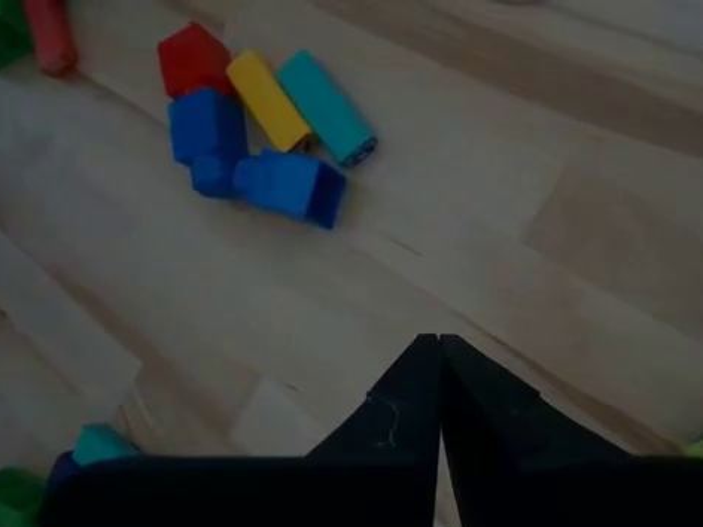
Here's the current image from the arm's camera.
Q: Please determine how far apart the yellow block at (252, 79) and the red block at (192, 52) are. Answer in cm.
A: 3.9 centimeters.
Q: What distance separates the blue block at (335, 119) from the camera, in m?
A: 0.267 meters.
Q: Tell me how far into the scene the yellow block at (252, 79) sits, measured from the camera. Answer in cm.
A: 28.8 centimeters.
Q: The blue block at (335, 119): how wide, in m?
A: 0.025 meters.
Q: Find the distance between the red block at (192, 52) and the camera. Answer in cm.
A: 28.7 centimeters.
